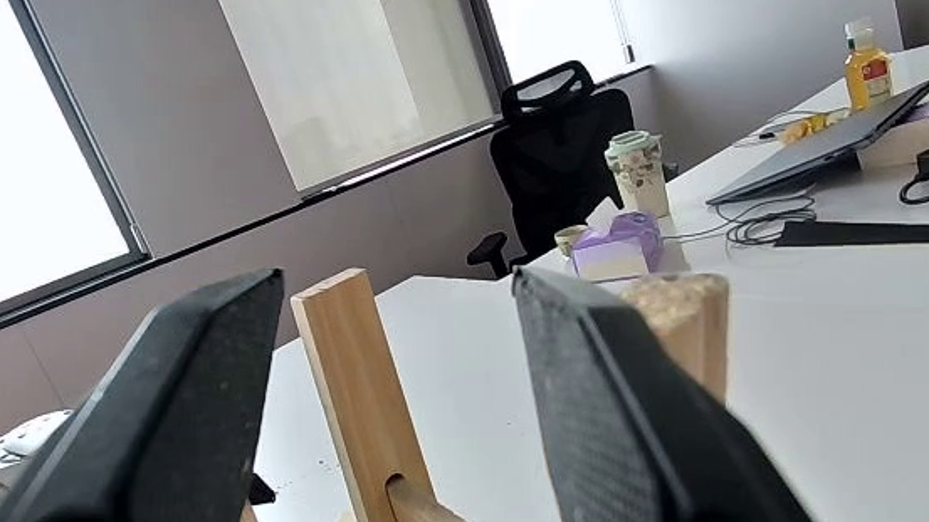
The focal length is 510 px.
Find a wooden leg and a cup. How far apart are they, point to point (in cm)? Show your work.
Wooden leg: pixel (365, 407), depth ≈ 23.2 cm
Cup: pixel (634, 156), depth ≈ 86.7 cm
Gap across the image ≈ 46.3 cm
Depth gap = 86.7 - 23.2 = 63.5 cm
Distance = √(gap across the image² + depth gap²) = √(46.3² + 63.5²) = 78.6 cm
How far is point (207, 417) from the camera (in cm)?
7.2
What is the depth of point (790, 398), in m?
0.381
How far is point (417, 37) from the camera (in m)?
1.960
